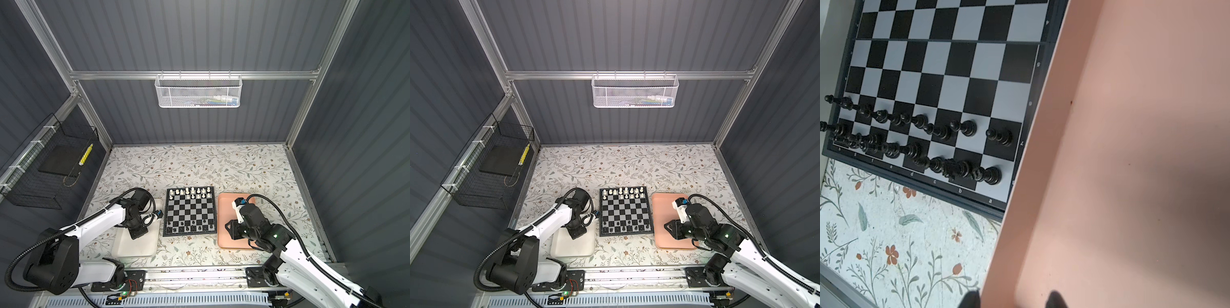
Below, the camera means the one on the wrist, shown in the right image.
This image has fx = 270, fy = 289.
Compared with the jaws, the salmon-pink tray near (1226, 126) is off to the right.
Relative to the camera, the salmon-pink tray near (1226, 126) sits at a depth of 157 millimeters.
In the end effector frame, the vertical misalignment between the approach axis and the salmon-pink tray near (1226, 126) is 29 millimeters up.
